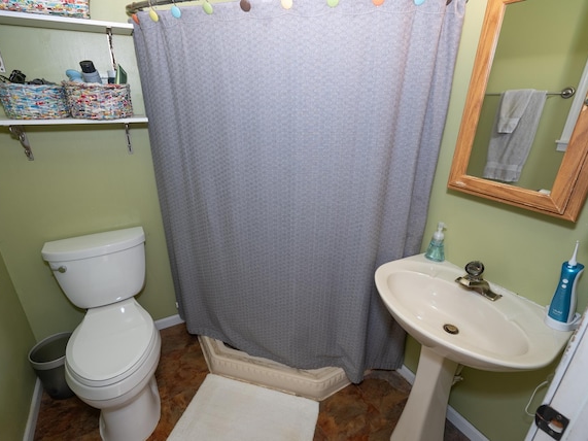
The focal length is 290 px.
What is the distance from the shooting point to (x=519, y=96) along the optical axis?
0.99 metres

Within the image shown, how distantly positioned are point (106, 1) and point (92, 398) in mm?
1726

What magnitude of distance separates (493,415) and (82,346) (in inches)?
71.5

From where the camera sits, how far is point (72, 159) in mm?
1457

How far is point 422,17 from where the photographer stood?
101 cm

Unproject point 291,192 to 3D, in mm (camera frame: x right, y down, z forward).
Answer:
(-11, -128, 1312)

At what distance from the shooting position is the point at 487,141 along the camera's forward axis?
108 centimetres

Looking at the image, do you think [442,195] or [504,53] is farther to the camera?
[442,195]

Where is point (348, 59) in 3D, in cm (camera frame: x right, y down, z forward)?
(20, -60, 107)

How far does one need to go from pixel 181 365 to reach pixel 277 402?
0.64m

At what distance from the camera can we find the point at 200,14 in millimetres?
1189

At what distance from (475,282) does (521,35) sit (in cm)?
85

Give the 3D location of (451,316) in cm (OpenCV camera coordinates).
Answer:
(63, 38, 117)

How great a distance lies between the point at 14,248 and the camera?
4.70 feet

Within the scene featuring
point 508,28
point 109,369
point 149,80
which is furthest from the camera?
point 149,80

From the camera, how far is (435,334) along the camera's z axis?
873mm

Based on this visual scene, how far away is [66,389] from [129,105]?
1.51 m

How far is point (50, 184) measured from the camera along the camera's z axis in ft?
4.72

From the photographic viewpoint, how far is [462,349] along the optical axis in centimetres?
82

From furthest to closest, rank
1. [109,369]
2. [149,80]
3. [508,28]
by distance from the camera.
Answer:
[149,80]
[109,369]
[508,28]

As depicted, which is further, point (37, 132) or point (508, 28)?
point (37, 132)

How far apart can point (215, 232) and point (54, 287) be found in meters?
0.97
